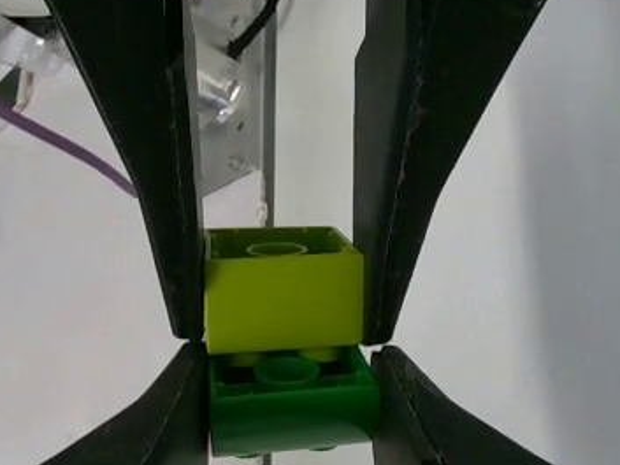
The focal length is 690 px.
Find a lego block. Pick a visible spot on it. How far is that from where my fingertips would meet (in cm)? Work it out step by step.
Where the fingertips would meet: at (294, 363), depth ≈ 14.9 cm
Lego block: at (285, 288), depth ≈ 13.5 cm
Ahead = object depth - fingertip depth = 13.5 - 14.9 = -1.4 cm
Right of the fingertips ≈ -0.2 cm
Down from the fingertips ≈ -1.7 cm
Straight-line distance = √(ahead² + right² + down²) = √((-1.4)² + (-0.2)² + (-1.7)²) = 2.2 cm
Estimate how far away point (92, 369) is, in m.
0.577
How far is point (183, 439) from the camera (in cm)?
10.0
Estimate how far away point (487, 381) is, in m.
0.322
